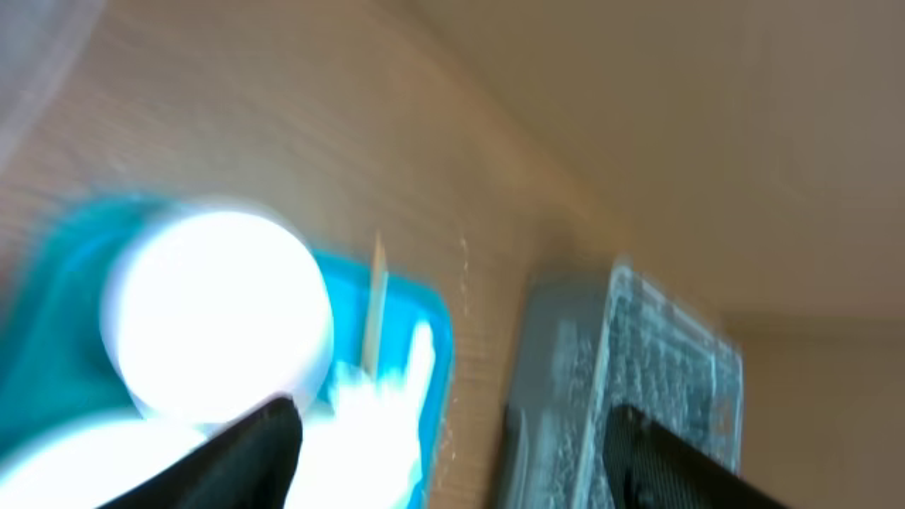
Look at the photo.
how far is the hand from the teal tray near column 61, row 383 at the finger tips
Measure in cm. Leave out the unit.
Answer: 26.3
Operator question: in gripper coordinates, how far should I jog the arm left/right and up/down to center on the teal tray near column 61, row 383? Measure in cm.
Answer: 21.3 to the left; 9.9 down
